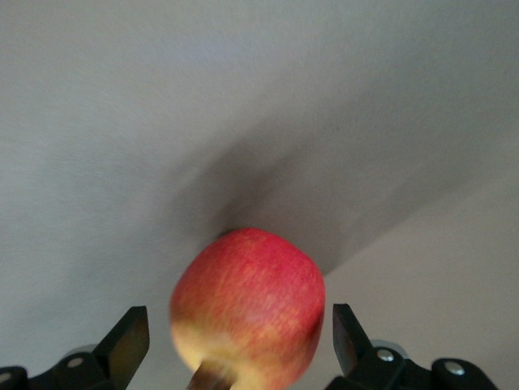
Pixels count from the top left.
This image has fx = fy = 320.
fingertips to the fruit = 39 millimetres
